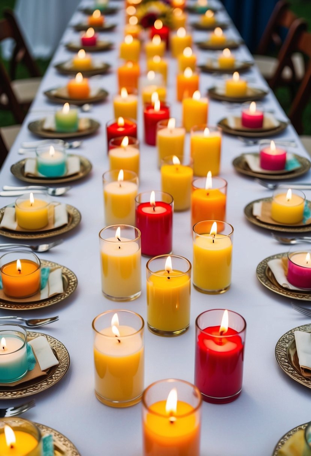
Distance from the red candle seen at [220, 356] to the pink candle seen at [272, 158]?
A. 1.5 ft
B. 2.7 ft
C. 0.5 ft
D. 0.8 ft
B
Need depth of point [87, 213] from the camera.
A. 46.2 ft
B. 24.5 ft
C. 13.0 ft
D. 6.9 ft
D
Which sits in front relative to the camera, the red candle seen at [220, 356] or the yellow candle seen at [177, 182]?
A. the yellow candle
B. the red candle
B
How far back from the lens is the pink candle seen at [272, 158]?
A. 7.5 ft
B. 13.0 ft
A
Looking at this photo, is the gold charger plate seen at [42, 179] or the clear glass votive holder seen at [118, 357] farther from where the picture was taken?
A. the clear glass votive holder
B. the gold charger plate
B
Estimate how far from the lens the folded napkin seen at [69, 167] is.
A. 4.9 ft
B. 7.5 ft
B
